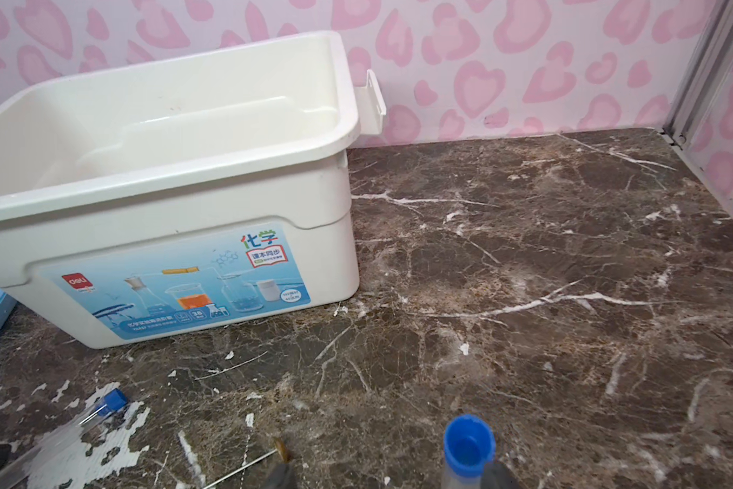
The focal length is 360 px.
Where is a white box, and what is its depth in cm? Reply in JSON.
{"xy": [142, 188], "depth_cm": 22.2}
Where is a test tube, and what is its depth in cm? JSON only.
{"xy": [470, 445], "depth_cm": 11.5}
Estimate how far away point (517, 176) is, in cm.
47.2
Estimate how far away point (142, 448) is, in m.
0.292
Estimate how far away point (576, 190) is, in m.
0.442
